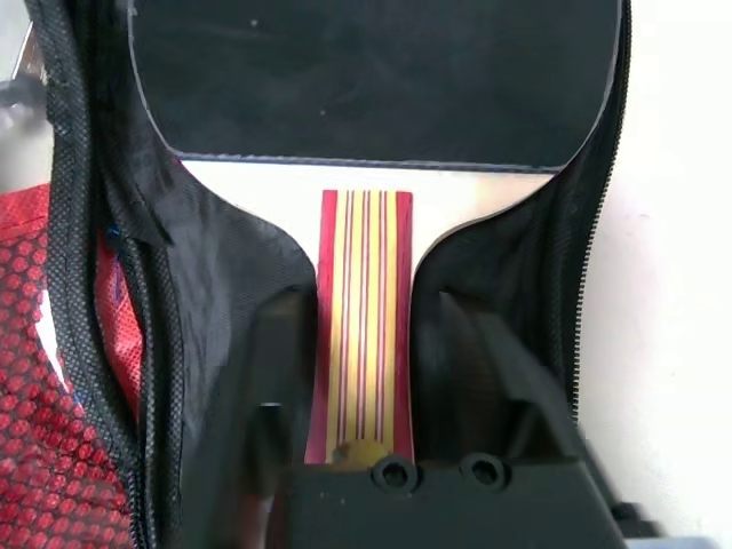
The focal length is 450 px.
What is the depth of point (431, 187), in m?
0.126
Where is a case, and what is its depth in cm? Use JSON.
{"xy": [549, 275], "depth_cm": 12.8}
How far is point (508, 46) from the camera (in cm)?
13.0
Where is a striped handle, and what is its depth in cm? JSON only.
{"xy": [366, 309], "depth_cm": 11.7}
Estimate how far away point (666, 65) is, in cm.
14.2
